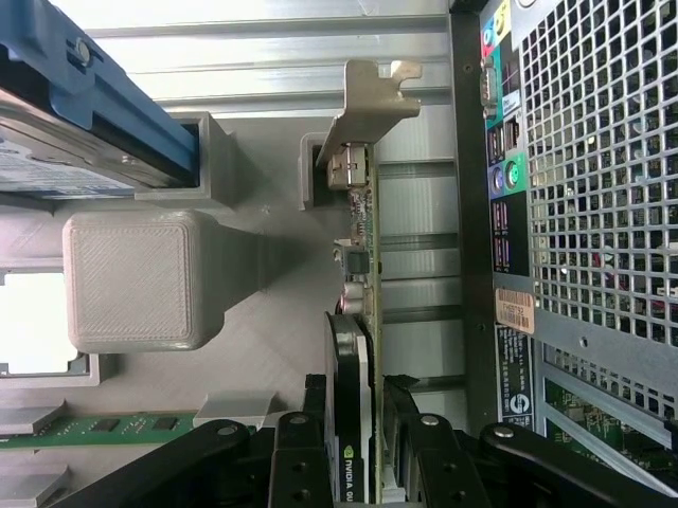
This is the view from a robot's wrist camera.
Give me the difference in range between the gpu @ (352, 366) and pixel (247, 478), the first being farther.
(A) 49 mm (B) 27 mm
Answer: (A) 49 mm
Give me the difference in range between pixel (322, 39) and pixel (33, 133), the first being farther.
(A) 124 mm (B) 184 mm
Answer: (A) 124 mm
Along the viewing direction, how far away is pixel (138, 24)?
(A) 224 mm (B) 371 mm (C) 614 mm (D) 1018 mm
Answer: (A) 224 mm
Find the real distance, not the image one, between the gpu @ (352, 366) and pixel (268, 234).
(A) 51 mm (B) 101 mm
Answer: (B) 101 mm
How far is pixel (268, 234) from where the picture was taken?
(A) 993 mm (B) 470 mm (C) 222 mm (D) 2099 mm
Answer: (C) 222 mm
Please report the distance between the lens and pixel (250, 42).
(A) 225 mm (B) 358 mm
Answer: (A) 225 mm
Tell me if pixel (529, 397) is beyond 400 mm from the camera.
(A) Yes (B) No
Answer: (B) No
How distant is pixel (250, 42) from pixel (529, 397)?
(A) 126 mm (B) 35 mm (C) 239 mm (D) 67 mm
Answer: (C) 239 mm
